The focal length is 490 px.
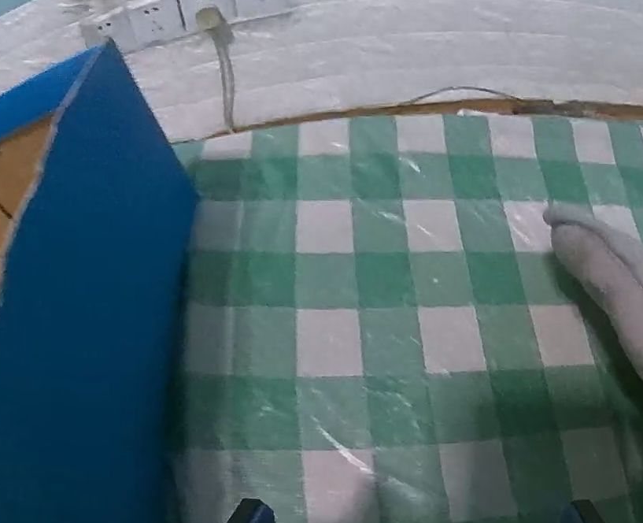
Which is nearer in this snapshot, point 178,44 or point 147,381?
point 147,381

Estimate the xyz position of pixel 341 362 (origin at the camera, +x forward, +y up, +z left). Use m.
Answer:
(0.216, -0.046, -0.009)

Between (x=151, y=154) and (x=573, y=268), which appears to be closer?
(x=573, y=268)

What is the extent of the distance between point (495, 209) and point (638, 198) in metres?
0.107

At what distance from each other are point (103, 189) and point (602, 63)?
36.68 inches

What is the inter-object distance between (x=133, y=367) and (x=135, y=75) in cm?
74.7

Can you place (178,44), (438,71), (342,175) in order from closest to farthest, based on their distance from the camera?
(342,175), (178,44), (438,71)

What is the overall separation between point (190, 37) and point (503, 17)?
512mm

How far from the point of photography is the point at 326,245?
25.6 cm

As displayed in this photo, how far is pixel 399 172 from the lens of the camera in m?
0.281

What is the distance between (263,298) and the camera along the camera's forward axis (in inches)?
9.22

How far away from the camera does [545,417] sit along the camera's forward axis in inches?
7.81

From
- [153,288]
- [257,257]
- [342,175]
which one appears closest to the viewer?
[153,288]

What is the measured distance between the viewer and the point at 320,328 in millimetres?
227

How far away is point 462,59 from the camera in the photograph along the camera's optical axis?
31.36 inches

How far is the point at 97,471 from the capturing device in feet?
0.444

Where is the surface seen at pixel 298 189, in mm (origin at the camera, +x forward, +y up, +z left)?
(276, 41, 14)

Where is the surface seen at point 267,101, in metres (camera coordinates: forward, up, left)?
(0.853, 0.296, 0.105)

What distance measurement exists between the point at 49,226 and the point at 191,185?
5.10 inches

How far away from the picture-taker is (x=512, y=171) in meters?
0.280

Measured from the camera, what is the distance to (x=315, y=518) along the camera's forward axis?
0.173 meters

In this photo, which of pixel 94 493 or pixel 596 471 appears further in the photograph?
pixel 596 471

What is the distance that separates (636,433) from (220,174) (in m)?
0.268
